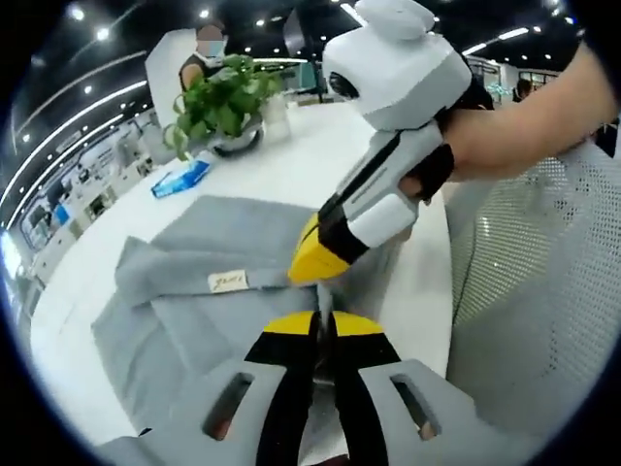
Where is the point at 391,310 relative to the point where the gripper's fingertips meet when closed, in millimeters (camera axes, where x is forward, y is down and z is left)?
(26, 18, -62)

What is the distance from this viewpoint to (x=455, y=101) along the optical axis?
71 millimetres

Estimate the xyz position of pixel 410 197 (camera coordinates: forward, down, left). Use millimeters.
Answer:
(99, -15, -48)

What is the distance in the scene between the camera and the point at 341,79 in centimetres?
9.5

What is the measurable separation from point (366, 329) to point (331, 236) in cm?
5.2

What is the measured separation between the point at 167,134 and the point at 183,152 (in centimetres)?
10.0

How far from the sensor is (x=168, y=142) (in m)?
0.45

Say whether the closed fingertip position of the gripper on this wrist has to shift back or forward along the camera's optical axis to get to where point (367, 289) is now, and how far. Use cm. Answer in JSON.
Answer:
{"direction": "forward", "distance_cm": 4.5}

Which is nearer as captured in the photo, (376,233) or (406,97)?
(406,97)

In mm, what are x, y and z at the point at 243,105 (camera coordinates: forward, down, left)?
(426, -302, 188)

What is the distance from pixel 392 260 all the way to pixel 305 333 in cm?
13.1

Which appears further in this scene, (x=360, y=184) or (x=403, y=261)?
(x=403, y=261)

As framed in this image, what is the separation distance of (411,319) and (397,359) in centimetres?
9.0

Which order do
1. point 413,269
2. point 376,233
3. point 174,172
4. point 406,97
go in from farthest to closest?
1. point 174,172
2. point 413,269
3. point 376,233
4. point 406,97

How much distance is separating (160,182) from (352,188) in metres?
0.59

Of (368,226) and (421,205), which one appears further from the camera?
(421,205)

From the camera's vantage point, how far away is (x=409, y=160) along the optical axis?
0.285 feet

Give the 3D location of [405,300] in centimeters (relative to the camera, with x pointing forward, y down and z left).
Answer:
(15.4, 6.2, -7.3)

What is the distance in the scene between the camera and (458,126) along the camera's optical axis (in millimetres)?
83

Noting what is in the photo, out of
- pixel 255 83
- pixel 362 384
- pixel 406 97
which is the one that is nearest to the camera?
pixel 362 384

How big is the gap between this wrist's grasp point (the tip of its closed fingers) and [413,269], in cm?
10.7

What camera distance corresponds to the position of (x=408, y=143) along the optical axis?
0.303ft

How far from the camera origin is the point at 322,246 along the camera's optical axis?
0.378ft

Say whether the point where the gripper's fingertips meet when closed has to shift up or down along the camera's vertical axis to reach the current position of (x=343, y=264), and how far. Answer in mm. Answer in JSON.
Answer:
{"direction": "up", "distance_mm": 28}

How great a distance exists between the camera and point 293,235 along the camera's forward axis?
221 millimetres

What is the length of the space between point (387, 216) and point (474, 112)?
0.08 metres

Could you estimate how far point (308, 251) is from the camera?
122mm
